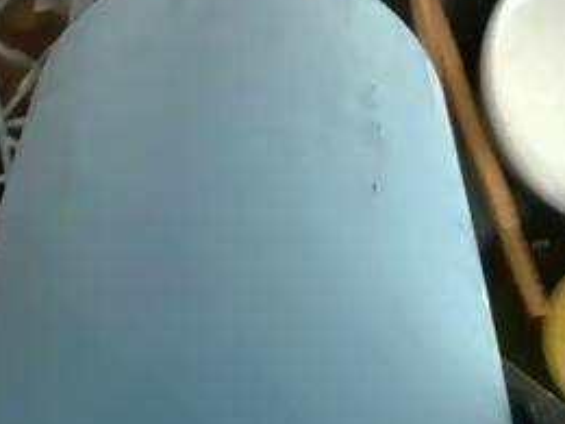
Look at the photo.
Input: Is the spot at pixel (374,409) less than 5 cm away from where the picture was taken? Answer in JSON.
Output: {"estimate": false}
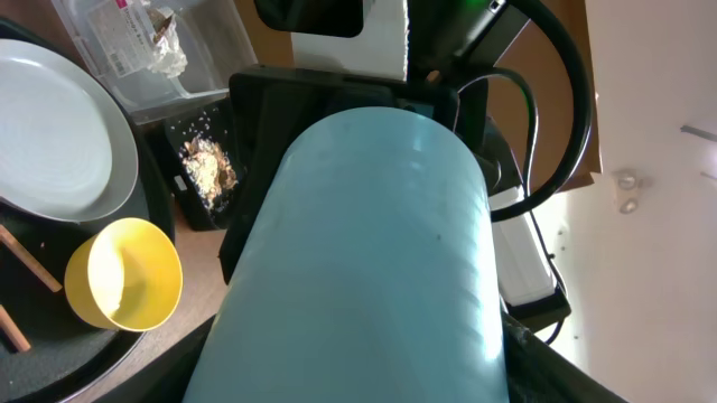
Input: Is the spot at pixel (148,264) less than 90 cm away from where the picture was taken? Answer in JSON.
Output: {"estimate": true}
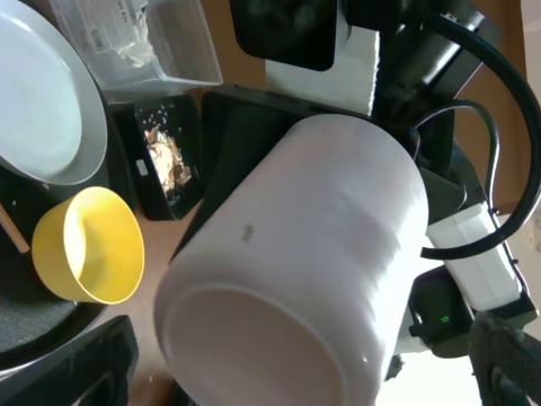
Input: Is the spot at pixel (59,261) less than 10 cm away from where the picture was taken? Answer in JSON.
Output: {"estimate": false}
